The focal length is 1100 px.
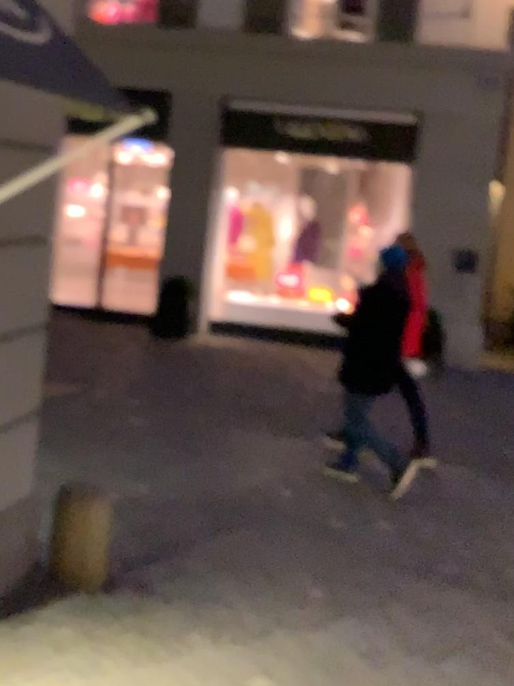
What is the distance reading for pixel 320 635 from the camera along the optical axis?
4861 millimetres

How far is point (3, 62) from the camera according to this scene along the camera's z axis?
2658mm

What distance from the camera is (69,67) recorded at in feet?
10.1

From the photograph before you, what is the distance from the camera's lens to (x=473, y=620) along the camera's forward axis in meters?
5.13
